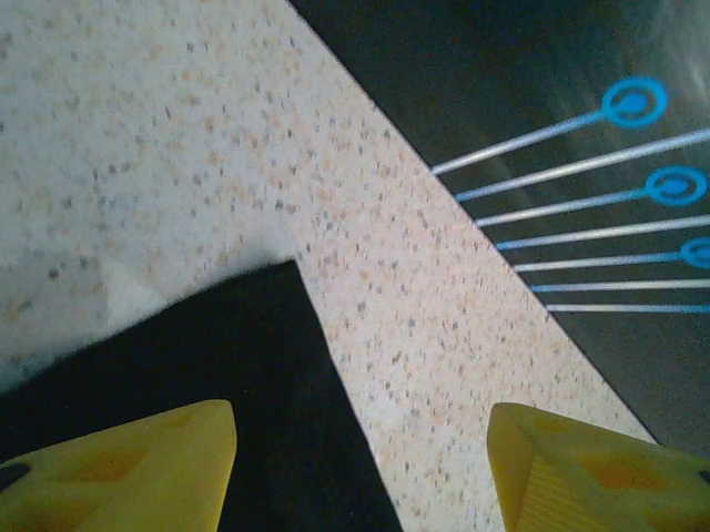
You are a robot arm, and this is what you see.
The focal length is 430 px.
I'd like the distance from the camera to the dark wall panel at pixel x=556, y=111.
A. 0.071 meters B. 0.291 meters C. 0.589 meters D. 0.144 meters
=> D. 0.144 meters
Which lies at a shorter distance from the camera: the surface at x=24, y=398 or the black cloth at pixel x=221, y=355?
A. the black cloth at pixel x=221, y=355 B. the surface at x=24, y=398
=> B. the surface at x=24, y=398
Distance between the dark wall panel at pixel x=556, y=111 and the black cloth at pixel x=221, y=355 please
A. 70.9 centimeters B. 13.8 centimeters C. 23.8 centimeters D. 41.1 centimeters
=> B. 13.8 centimeters
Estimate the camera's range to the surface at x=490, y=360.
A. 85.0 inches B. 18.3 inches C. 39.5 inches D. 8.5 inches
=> D. 8.5 inches
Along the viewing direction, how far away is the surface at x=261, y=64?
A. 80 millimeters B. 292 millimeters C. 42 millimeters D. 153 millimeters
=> D. 153 millimeters
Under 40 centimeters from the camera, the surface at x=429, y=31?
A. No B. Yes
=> B. Yes
